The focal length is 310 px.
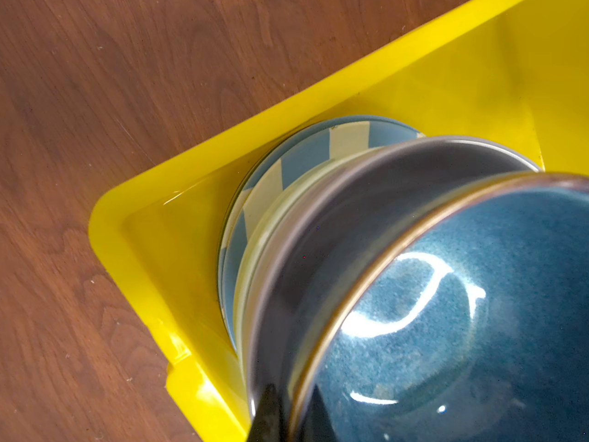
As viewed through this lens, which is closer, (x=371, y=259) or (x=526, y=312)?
(x=371, y=259)

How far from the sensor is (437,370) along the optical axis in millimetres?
155

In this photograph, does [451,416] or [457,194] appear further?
[451,416]

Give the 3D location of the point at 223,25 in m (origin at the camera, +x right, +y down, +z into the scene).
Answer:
(-0.050, -0.129, 0.219)

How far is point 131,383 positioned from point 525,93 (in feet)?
1.365

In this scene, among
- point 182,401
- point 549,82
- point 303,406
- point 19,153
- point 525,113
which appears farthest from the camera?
point 525,113

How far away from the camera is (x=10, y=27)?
18.4 cm

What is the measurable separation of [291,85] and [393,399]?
0.675 ft

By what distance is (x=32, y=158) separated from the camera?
0.642 feet

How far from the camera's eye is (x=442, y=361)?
155mm

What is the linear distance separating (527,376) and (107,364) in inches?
10.16

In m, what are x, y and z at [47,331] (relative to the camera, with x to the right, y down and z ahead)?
(-0.170, 0.070, 0.211)

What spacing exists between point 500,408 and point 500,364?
1.8 cm

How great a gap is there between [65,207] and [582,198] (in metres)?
0.261

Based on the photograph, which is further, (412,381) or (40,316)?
(40,316)

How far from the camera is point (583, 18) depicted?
236 mm

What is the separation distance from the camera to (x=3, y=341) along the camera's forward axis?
204 mm

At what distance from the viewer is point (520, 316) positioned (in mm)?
140

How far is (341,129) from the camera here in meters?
0.200

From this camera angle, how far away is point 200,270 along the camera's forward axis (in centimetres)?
22.7

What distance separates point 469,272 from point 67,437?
28.8cm

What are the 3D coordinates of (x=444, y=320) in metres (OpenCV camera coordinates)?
(0.074, 0.046, 0.154)

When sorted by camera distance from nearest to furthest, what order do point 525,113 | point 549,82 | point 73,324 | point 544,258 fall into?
1. point 544,258
2. point 73,324
3. point 549,82
4. point 525,113
